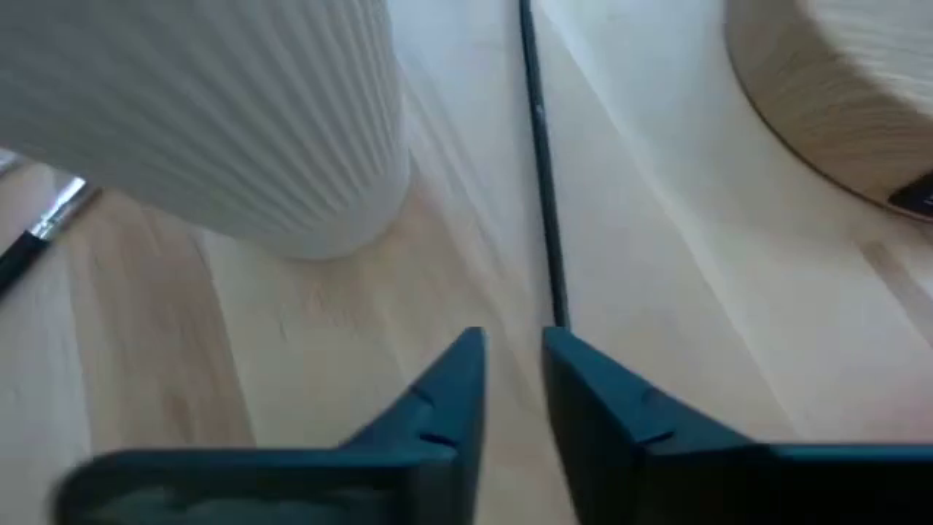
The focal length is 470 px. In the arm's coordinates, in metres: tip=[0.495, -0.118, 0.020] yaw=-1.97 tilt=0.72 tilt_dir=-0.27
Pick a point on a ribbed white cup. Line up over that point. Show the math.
Ribbed white cup: pixel (215, 104)
Going straight down, the gripper lands at: (523, 358)
Error right in the picture ≈ -0.038 m
Error up in the picture ≈ 0.020 m
Picture right, in the arm's axes = (cos(yaw), sin(yaw)) = (cos(-1.97), sin(-1.97)) = (-0.389, -0.921)
Picture up, in the arm's axes = (-sin(yaw), cos(yaw)) = (0.921, -0.389)
Move = error right · picture right + error up · picture up = -0.038 · (-0.389, -0.921) + 0.020 · (0.921, -0.389) = (0.033, 0.027) m
Target = tip + move = (0.495, -0.118) + (0.033, 0.027) = (0.528, -0.091) m
Length of the move = √(0.033² + 0.027²) = 0.043 m
Already lined up (within 0.02 m)? 0.043 ≥ 0.02, so no
